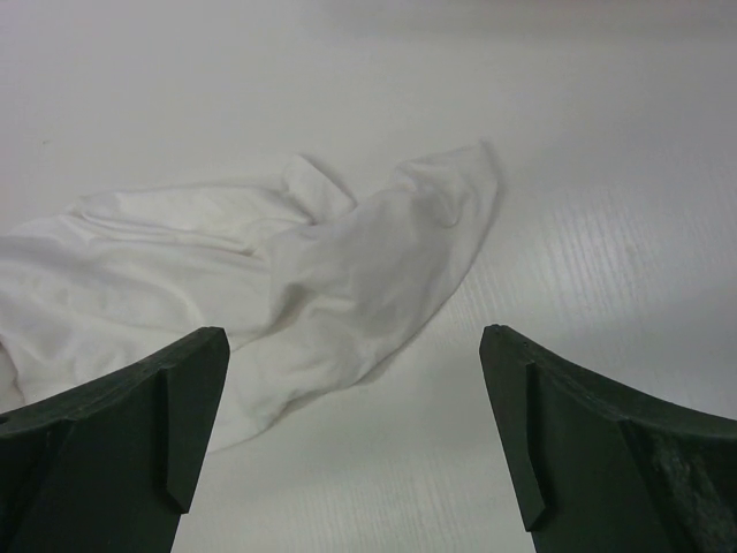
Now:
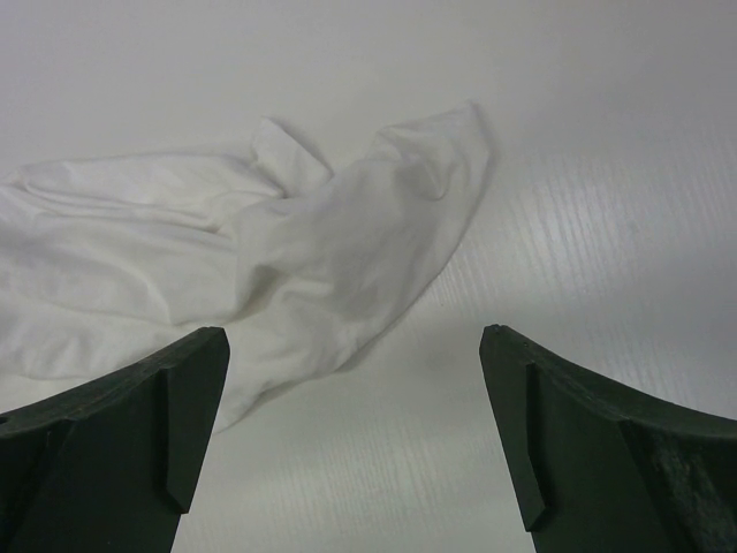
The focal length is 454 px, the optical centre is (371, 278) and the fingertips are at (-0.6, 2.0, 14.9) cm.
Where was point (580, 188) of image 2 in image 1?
[582, 216]
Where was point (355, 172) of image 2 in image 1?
[376, 201]
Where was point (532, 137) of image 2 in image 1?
[537, 171]
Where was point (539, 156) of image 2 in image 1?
[544, 188]
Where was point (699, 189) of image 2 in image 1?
[692, 217]
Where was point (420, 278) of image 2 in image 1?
[435, 297]
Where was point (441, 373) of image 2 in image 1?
[455, 386]
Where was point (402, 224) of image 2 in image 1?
[418, 248]
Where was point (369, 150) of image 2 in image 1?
[388, 182]
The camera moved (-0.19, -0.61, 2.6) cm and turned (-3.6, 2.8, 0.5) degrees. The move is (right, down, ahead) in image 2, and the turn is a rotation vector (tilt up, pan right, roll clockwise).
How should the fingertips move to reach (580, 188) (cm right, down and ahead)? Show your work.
Same point in image 1: (582, 216)
Lens distortion: small
With the camera's turn undone = (582, 216) rotated by (3.6, -2.8, -0.5) degrees = (557, 187)
Parallax in x = 557 - 580 = -23 px
Pixels from centre = 557 - 371 = 186 px
Depth = (focal length · move right - pixels from centre · move ahead) / parallax = (454 · (-0.19) - 186 · 2.6) / (-23) = (-86.26 - 483.6) / (-23) = -569.86 / (-23) = 24.8 cm
Right of the camera = (x - centre x) · depth / focal length = (580 - 371) · 24.8 / 454 = 11.4 cm
Down from the camera = (y - centre y) · depth / focal length = (188 - 278) · 24.8 / 454 = -4.9 cm
From the fingertips = (right, down, depth) - fingertips = (11.4, -4.9, 24.8) - (-0.6, 2.0, 14.9) = (12.0, -6.9, 9.9) cm
Is that point where the fingertips would close? no
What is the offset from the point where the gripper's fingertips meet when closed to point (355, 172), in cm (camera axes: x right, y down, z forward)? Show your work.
Same point in image 1: (376, 201)
Lens distortion: small
With the camera's turn undone = (376, 201) rotated by (3.6, -2.8, -0.5) degrees = (353, 171)
Parallax in x = 353 - 355 = -2 px, too small to triangulate
Depth ≈ 27.1 cm
Right of the camera = (x - centre x) · depth / focal length = (355 - 371) · 27.1 / 454 = -1.0 cm
Down from the camera = (y - centre y) · depth / focal length = (172 - 278) · 27.1 / 454 = -6.3 cm
From the fingertips = (right, down, depth) - fingertips = (-1.0, -6.3, 27.1) - (-0.6, 2.0, 14.9) = (-0.4, -8.3, 12.2) cm
Is that point where the fingertips would close? no
